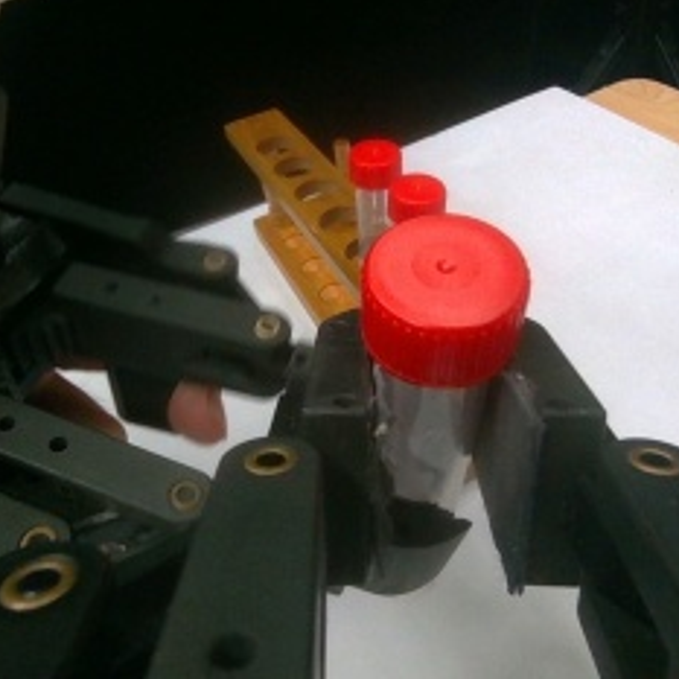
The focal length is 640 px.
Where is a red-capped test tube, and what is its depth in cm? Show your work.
Pixel: (444, 278)
Edges: (366, 340), (496, 372)
Span in the image = √((496 - 366)² + (372 - 340)²) = 134 px
True span ≈ 1.5 cm
Depth = focal length · true span / span in the image = 640 · 1.5 / 134 = 7.2 cm
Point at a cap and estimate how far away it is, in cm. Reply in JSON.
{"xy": [374, 158], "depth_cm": 23.9}
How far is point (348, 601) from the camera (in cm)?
25.4
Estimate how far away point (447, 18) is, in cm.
121.6
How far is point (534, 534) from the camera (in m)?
0.076
